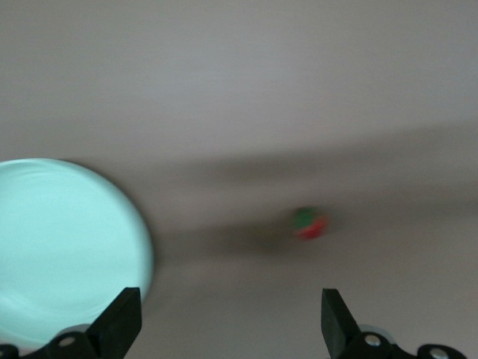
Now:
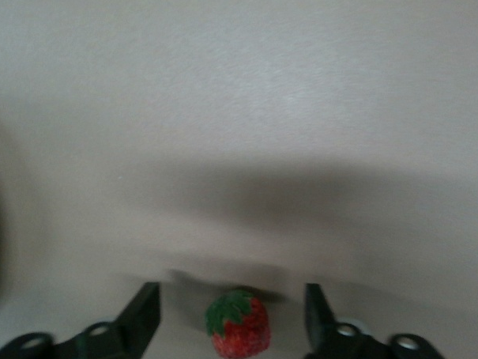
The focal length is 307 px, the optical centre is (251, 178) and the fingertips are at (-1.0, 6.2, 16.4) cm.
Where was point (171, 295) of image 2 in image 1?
[242, 233]
